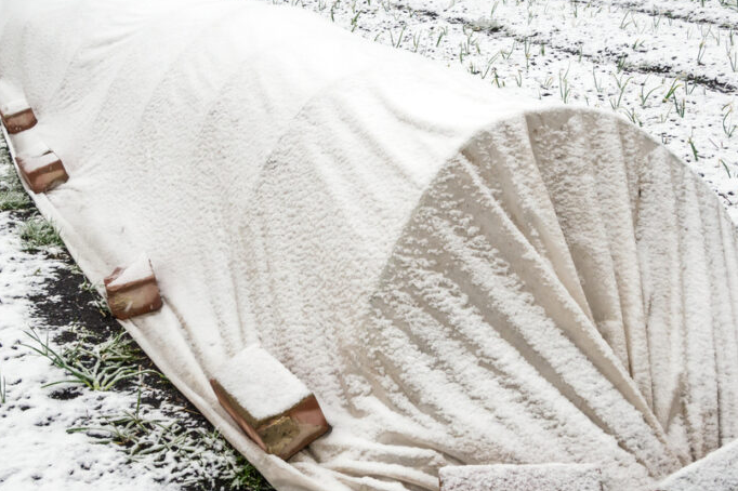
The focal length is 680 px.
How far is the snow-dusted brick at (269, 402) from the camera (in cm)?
176.4
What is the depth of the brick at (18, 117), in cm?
378.3
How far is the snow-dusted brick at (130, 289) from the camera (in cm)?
236.7
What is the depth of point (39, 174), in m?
3.207
